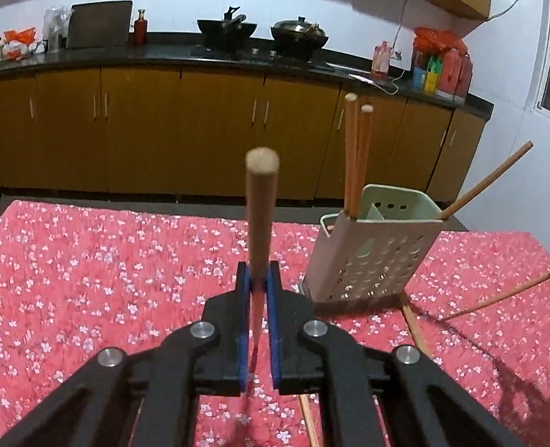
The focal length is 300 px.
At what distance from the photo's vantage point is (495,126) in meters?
1.51

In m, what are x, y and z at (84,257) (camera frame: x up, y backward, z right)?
(-0.049, -0.325, -0.242)

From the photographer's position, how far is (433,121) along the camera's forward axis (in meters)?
1.50

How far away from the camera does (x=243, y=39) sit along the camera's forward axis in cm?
128.5

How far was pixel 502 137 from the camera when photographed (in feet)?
4.79

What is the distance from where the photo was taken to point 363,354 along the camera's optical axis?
68 mm

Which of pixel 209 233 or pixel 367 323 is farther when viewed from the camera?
pixel 209 233

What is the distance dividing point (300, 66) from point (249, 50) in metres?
0.32

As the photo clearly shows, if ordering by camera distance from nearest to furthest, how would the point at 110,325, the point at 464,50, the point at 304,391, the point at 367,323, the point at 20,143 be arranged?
the point at 304,391, the point at 110,325, the point at 367,323, the point at 20,143, the point at 464,50

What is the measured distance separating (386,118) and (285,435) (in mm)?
1538

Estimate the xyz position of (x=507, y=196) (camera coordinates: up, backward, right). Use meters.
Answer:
(0.128, -1.473, 1.478)

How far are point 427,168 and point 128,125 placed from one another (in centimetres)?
171.5

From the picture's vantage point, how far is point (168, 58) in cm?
108.1

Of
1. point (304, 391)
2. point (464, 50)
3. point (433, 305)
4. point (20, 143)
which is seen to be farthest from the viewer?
point (464, 50)

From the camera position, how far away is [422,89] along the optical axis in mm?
1647

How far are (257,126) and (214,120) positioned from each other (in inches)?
8.02

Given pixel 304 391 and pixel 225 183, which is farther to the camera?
pixel 225 183

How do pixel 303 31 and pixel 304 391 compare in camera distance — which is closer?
pixel 304 391

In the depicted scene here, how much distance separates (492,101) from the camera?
149.6 cm

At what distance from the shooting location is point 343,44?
166.4cm

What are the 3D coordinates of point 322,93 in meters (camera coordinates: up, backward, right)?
(0.603, -1.303, 0.230)

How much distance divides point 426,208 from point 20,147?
1.73m

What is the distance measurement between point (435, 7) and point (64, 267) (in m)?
2.53
